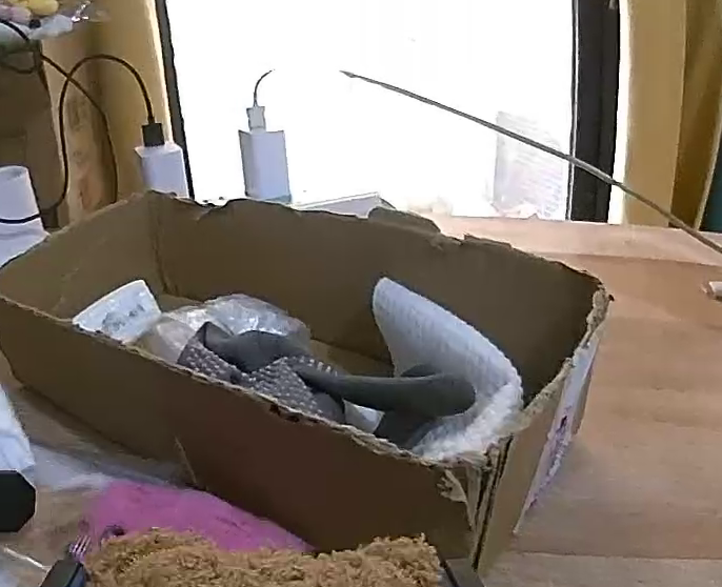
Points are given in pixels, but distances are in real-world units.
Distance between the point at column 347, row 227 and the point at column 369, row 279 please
The distance is about 1.0 inches.

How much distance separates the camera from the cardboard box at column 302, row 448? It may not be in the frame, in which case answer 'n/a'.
Maybe 6.9 inches.

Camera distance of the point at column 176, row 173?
16.6 inches from the camera.

